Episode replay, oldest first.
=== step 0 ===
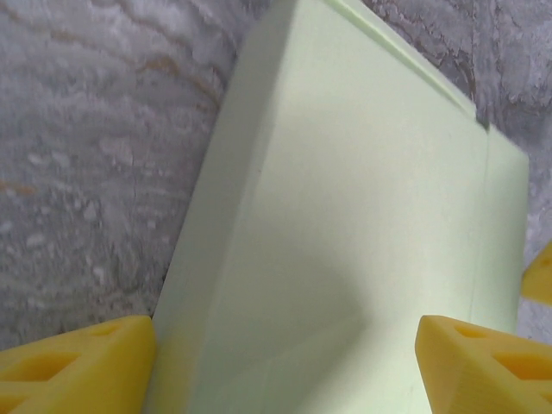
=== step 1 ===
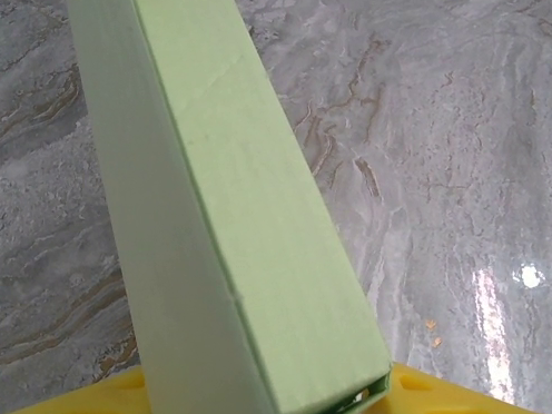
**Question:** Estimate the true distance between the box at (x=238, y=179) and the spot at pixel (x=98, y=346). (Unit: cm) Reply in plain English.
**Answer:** ~13.5 centimeters

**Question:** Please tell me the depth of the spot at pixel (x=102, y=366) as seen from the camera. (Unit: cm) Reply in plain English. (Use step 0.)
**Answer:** Somewhere near 6.8 centimeters.

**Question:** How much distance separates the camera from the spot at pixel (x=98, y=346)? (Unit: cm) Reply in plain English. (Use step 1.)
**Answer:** Looks like 17.2 centimeters.

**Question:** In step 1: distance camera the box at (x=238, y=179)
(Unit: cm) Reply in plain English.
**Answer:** The camera is 7.0 centimeters from the box at (x=238, y=179).

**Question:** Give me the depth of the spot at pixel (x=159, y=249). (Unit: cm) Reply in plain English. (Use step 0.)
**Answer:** Its depth is about 11.3 centimeters.

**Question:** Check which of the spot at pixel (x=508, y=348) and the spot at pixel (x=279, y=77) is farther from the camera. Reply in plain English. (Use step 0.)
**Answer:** The spot at pixel (x=279, y=77), I'd say.

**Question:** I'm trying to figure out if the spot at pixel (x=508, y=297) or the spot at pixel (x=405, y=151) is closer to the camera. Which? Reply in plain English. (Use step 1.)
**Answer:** the spot at pixel (x=508, y=297)

